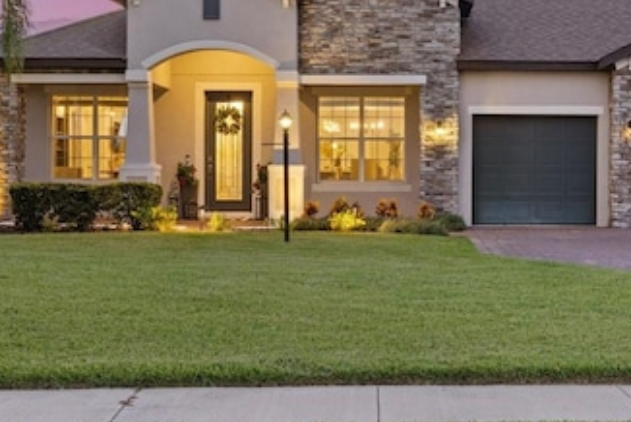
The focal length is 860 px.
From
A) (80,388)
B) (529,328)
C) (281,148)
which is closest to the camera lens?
(80,388)

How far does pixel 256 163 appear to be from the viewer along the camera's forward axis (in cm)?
1975

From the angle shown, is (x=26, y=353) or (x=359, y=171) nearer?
(x=26, y=353)

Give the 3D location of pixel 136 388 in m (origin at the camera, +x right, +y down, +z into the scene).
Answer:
(-1.21, 1.20, 5.99)

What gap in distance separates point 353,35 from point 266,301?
10.9m

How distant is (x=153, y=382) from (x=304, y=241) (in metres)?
8.76

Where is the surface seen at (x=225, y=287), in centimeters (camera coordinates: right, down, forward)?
(-97, 84, 955)

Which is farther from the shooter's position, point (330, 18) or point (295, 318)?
point (330, 18)

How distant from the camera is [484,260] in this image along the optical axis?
12252 millimetres

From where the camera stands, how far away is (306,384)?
235 inches

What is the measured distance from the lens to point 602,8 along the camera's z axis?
67.2 ft

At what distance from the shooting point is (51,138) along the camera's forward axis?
20.0 meters

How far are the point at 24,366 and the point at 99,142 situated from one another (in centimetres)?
1419

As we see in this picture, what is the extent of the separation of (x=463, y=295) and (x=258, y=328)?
2.57m

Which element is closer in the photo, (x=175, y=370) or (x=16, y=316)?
(x=175, y=370)

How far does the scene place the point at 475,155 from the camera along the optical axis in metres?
19.1

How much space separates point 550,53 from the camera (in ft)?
61.4

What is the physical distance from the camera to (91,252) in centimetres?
1304

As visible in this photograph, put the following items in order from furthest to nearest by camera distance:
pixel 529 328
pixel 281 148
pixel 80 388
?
pixel 281 148 > pixel 529 328 > pixel 80 388

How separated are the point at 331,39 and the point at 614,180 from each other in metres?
6.88

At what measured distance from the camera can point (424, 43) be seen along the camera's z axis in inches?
723

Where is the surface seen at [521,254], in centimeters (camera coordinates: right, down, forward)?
(325, 69, 1336)

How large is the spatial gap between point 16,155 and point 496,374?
51.6 ft
